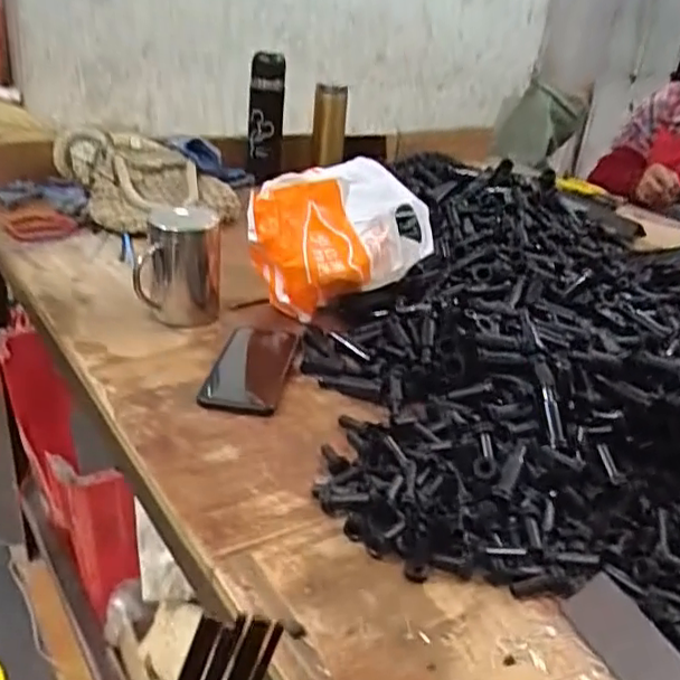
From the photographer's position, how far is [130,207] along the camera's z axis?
101.7 centimetres

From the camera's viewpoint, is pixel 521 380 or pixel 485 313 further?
pixel 485 313

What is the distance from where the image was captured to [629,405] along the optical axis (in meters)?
0.628

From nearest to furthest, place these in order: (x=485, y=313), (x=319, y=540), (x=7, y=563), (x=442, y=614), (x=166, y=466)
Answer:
(x=442, y=614), (x=319, y=540), (x=166, y=466), (x=485, y=313), (x=7, y=563)

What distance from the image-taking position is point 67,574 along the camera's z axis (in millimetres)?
1173

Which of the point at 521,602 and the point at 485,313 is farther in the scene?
the point at 485,313

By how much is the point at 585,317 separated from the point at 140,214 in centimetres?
61.3

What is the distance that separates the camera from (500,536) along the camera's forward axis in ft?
1.723

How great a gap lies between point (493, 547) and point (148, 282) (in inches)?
20.90

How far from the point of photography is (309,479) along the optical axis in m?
0.573

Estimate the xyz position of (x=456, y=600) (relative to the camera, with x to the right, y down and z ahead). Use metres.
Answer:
(0.080, 0.177, 0.482)

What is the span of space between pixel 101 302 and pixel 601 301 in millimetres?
584

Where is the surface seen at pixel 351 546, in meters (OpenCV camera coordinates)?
(0.009, 0.150, 0.515)

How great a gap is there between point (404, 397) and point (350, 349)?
0.092m

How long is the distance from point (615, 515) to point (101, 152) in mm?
918

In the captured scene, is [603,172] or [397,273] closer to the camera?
[397,273]

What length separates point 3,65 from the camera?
2195 mm

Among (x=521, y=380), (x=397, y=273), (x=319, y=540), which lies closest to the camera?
(x=319, y=540)

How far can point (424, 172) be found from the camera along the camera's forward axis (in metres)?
1.248

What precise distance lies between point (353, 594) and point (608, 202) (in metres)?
1.088

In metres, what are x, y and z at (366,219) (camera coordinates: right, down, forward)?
(0.029, -0.135, 0.795)

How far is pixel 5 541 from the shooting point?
1.446 meters

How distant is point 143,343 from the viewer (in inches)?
30.19
